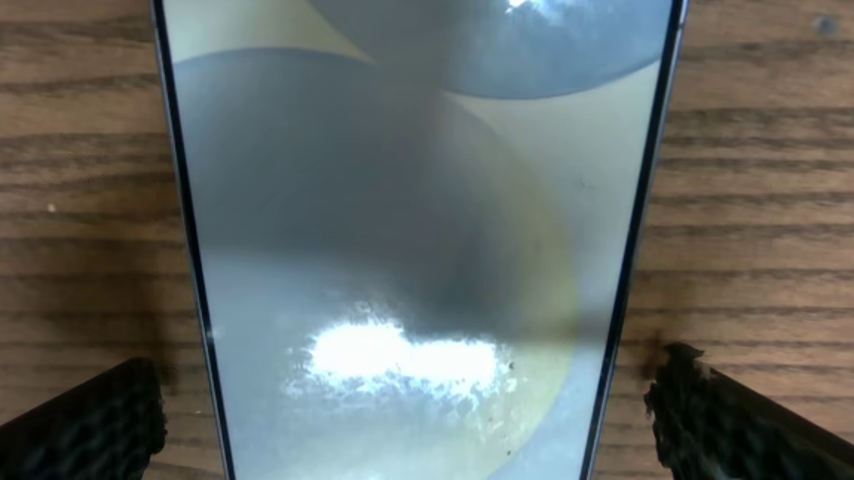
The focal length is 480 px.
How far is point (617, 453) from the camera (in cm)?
8.6
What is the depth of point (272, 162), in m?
0.079
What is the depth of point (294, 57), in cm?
7.4
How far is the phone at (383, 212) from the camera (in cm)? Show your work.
Physical span: about 7.8 cm
Endpoints: (183, 212), (642, 212)
Span in pixels = 642 - 183 = 459 px
Depth = focal length * physical span / span in pixels = 480 * 7.8 / 459 = 8.2 cm
